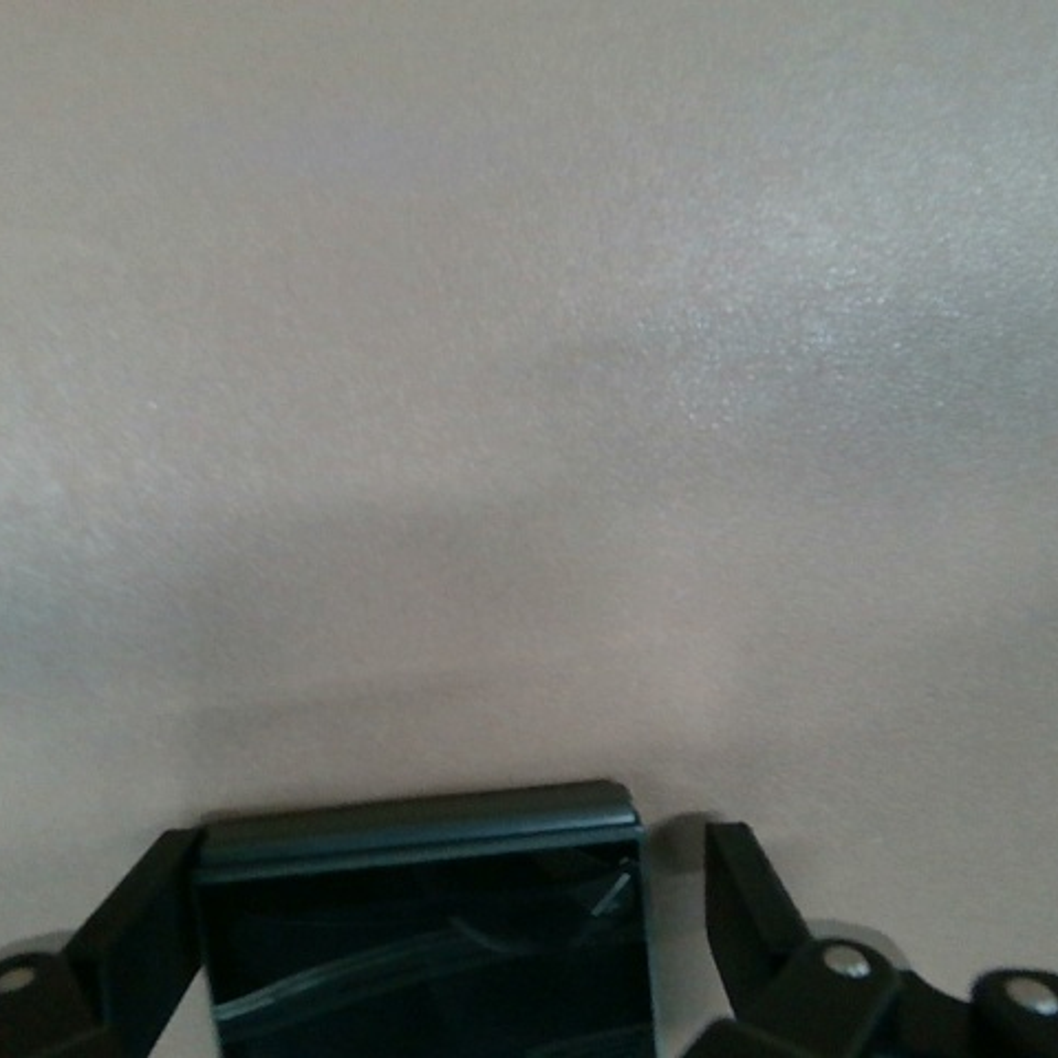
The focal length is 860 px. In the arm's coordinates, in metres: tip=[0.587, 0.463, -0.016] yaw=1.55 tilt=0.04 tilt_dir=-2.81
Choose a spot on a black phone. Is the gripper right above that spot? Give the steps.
Black phone: at (424, 926)
Where the gripper would land: (457, 843)
Gap right in the image: about -0.004 m
Gap up in the image: about -0.002 m
Image right, in the arm's axes = (cos(yaw), sin(yaw)) = (cos(1.55), sin(1.55)) = (0.021, 1.000)
Image up, in the arm's axes = (-sin(yaw), cos(yaw)) = (-1.000, 0.021)
Move = gap right * image right + gap up * image up = -0.004 * (0.021, 1.000) + (-0.002) * (-1.000, 0.021) = (0.002, -0.004) m
Goal = tip + move = (0.587, 0.463) + (0.002, -0.004) = (0.589, 0.459) m
Length of the move = sqrt(0.002^2 + (-0.004)^2) = 0.004 m
Lined up (within 0.02 m)? 0.004 < 0.02, so yes
